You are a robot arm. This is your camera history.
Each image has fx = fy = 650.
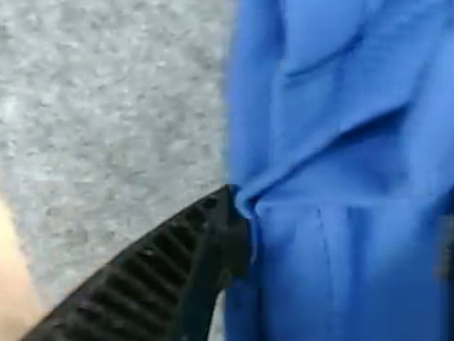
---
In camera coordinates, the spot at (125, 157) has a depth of 12.7 cm.
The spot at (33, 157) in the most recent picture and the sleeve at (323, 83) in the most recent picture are 5.9 cm apart.
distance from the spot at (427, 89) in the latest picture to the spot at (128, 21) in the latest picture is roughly 5.2 cm
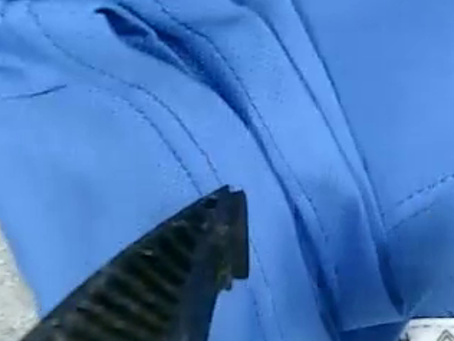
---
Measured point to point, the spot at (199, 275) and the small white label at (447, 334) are 8.8 cm apart.
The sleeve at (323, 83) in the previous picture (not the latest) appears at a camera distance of 10.8 cm.
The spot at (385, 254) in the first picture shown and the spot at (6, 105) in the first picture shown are 7.6 cm apart.
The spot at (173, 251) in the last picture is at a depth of 11.3 cm.
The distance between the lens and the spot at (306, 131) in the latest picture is 15.3 cm.
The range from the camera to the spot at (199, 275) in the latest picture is 10.9 cm.
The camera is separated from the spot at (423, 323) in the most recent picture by 16.8 cm.
